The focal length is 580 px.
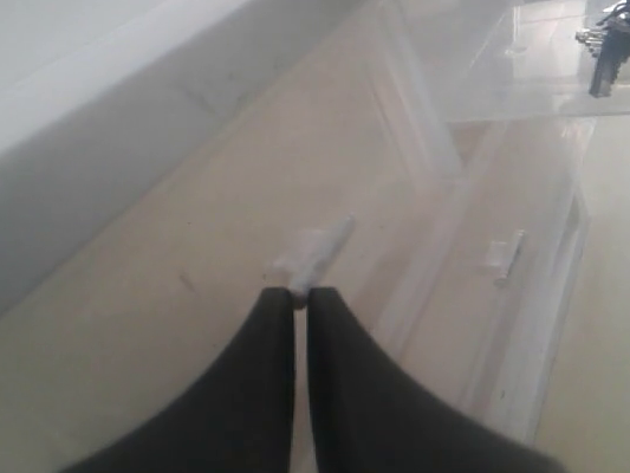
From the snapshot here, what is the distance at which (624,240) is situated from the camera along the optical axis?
0.373 m

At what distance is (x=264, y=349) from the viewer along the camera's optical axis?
0.089 meters

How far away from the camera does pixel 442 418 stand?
0.228 feet

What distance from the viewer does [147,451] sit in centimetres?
6.2

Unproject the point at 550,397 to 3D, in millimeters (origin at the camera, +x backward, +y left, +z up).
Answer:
(-310, -120, -82)

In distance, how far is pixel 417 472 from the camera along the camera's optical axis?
5.4 cm

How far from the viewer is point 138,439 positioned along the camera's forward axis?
0.064 m

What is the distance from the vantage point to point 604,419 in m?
0.289

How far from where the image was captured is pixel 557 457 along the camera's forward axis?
0.934ft

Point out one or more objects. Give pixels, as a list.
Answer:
- keys (624, 38)

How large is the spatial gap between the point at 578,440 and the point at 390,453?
265mm

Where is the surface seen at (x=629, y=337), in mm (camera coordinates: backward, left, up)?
(-318, -165, -52)

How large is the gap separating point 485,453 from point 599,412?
271 millimetres
